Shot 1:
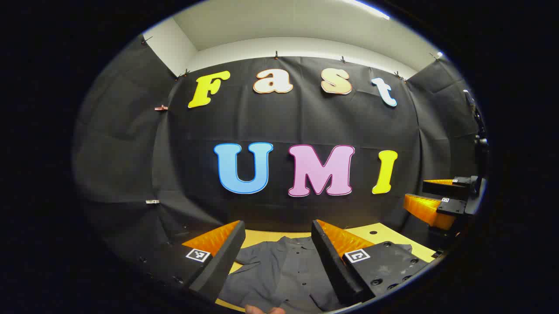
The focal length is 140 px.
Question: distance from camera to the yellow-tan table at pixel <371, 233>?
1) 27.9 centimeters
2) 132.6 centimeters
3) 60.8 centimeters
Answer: 3)

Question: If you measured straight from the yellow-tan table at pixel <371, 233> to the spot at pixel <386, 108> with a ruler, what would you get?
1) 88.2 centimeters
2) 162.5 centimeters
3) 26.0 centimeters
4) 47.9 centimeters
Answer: 1)

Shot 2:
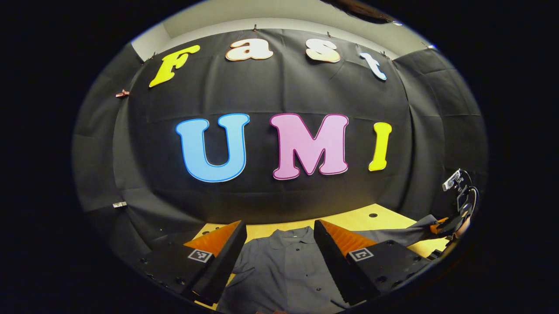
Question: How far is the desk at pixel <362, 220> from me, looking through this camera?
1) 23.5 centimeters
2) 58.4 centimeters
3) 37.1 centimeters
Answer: 2)

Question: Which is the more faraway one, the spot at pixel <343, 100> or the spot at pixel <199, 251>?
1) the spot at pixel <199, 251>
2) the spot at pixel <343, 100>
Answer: 2)

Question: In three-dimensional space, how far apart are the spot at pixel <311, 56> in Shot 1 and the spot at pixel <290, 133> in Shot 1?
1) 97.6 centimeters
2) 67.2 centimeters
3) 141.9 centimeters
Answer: 2)

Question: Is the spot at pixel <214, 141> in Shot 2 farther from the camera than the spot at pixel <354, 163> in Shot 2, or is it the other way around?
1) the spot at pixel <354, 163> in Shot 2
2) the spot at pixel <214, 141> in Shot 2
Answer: 1)

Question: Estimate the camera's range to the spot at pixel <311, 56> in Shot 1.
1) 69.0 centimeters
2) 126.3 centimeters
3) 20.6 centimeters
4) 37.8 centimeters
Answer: 1)

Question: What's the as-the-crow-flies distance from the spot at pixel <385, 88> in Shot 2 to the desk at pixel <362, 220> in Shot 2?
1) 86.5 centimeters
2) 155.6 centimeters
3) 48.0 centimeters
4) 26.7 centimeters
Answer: 1)

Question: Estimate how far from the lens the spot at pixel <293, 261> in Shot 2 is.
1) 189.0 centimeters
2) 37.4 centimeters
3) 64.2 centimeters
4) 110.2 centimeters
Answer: 2)

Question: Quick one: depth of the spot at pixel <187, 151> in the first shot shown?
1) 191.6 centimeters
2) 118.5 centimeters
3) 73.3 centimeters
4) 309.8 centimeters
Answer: 3)

